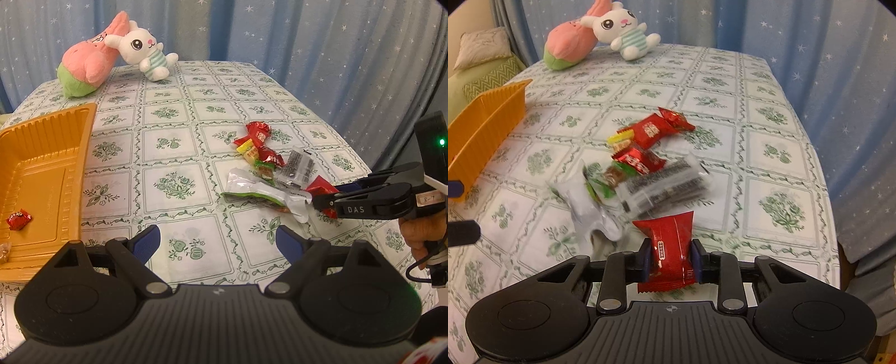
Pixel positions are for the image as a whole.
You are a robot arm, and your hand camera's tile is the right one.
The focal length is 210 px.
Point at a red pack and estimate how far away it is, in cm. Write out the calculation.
Position in the image: (671, 248)
Edges: (663, 216), (668, 291)
Size in pixels = √((668 - 663)² + (291 - 216)²) = 75 px
Physical size ≈ 5.0 cm
Depth = focal length · physical size / size in pixels = 210 · 5.0 / 75 = 14.0 cm
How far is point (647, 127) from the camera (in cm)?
23.6
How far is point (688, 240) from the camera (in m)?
0.134
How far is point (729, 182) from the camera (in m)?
0.216
